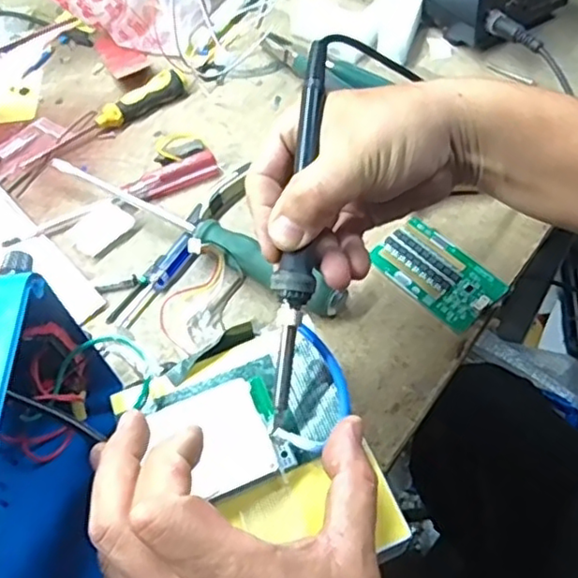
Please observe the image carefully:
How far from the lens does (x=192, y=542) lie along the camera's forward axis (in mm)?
241

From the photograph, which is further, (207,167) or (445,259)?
(207,167)

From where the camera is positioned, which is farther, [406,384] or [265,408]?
[406,384]

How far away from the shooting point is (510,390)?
2.128ft

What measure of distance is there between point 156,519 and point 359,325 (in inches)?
8.84

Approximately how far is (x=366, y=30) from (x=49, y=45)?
1.021 feet

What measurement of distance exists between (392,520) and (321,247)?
0.142 m

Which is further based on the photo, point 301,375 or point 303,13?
point 303,13

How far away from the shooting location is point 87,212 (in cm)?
50.4

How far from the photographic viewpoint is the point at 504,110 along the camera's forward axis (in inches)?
12.66

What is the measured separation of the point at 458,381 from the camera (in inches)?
24.80

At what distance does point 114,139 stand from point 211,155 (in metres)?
0.094

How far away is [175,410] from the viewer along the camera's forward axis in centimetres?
33.2

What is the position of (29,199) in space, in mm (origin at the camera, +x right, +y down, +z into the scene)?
(-213, -74, 526)

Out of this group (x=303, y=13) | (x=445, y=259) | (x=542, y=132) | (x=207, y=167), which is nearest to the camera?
(x=542, y=132)

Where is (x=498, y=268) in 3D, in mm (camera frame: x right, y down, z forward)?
(149, -15, 447)

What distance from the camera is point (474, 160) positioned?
0.337m

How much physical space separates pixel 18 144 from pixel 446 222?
368mm

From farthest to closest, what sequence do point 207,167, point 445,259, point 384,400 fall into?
point 207,167
point 445,259
point 384,400

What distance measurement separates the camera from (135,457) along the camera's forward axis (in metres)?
0.281

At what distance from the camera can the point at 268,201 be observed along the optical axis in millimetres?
337

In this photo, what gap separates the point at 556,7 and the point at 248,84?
0.985 ft

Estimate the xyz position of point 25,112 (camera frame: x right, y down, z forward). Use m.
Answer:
(-0.238, -0.160, 0.578)
